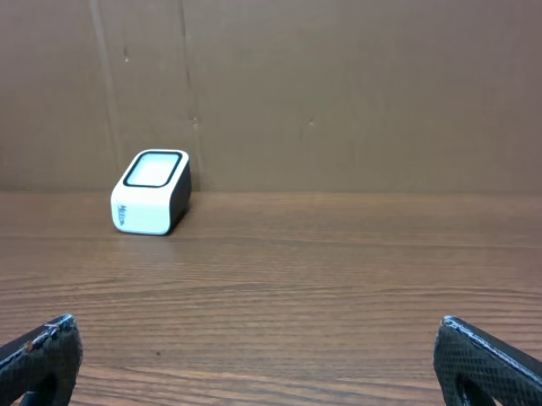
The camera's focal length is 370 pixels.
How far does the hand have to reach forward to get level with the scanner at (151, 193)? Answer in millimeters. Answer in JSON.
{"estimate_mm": 391}
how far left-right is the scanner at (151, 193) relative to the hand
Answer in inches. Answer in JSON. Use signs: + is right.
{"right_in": -6}
